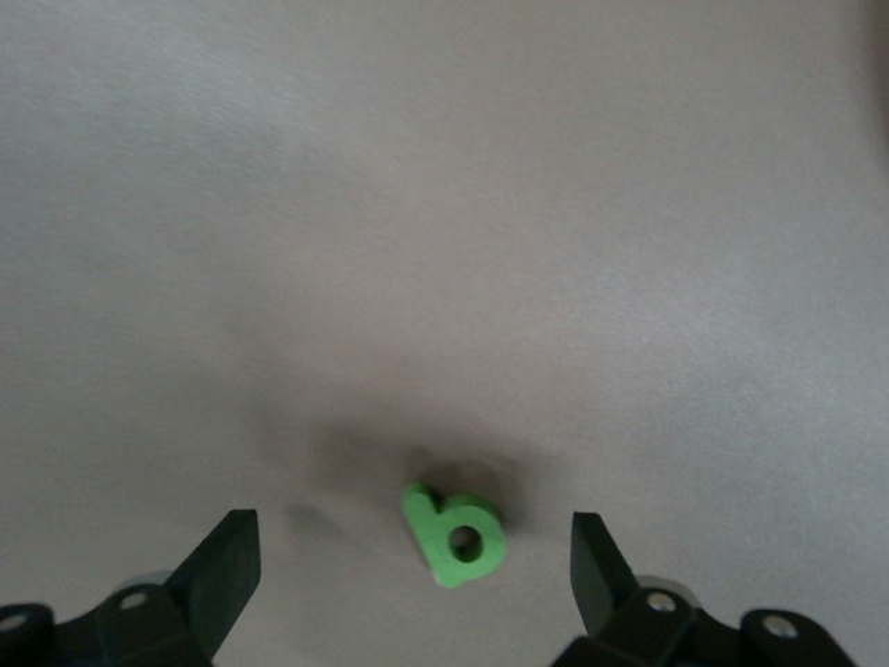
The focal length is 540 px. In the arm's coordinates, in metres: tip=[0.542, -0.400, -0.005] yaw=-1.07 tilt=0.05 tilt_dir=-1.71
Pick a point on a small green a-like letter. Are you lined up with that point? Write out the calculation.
Small green a-like letter: pixel (434, 520)
Where the gripper would land: (415, 543)
Offset right in the picture ≈ 0.006 m
Offset up in the picture ≈ 0.011 m
Picture right, in the arm's axes = (cos(yaw), sin(yaw)) = (cos(-1.07), sin(-1.07)) = (0.480, -0.877)
Picture up, in the arm's axes = (-sin(yaw), cos(yaw)) = (0.877, 0.480)
Move = offset right × picture right + offset up × picture up = 0.006 × (0.480, -0.877) + 0.011 × (0.877, 0.480) = (0.013, 0.000) m
Target = tip + move = (0.542, -0.400) + (0.013, 0.000) = (0.555, -0.400) m
Distance to move = √(0.013² + 0.000²) = 0.013 m
Lined up (within 0.02 m)? 0.013 < 0.02, so yes
